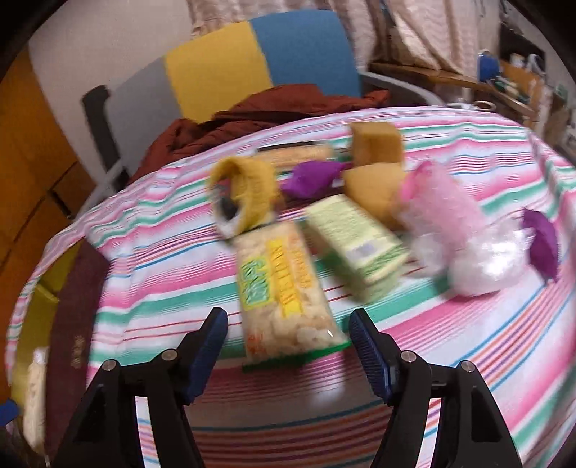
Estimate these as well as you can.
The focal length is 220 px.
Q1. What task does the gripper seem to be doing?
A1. Picking up items from a table

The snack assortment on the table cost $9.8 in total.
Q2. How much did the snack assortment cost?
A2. $9.8

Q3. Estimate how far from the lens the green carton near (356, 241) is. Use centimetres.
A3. 11.8cm

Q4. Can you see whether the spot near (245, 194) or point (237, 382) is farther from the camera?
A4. the spot near (245, 194)

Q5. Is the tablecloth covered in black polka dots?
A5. No, the tablecloth has colourful stripes rather than black polka dots.

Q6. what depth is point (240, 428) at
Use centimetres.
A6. 9.0cm

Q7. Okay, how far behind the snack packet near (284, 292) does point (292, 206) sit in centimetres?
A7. 6.9cm

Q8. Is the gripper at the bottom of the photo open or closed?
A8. Open

